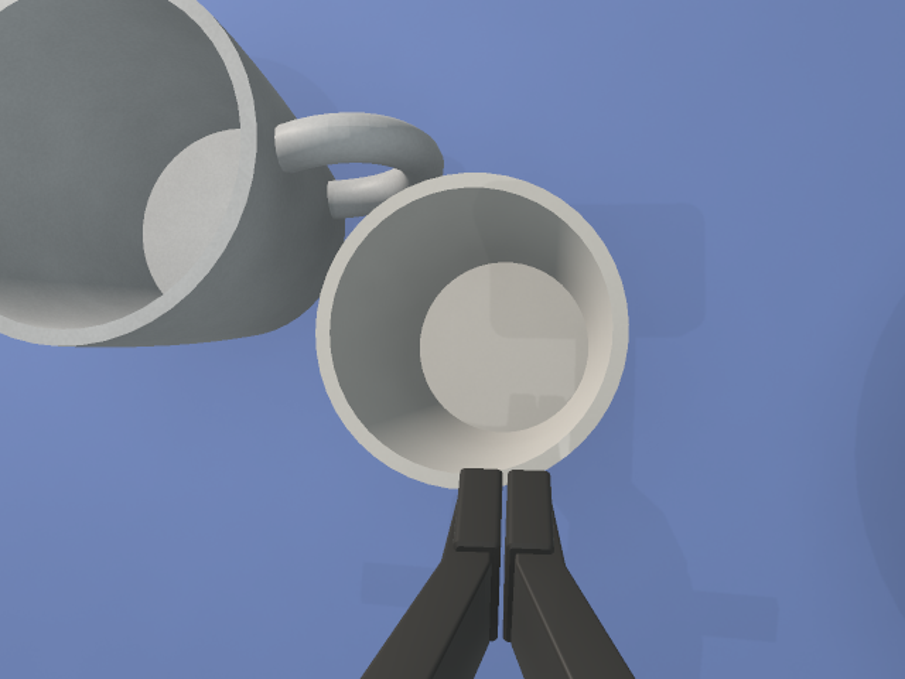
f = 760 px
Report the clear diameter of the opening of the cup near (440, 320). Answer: around 5.6 cm
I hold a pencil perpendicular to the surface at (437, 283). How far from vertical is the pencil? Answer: around 81 degrees
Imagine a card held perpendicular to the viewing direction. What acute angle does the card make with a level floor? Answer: around 12 degrees
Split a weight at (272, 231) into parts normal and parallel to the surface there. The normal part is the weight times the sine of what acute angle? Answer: around 4 degrees
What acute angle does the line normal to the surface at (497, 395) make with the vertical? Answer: around 0 degrees
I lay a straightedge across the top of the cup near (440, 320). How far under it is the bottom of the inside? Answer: around 5.1 cm
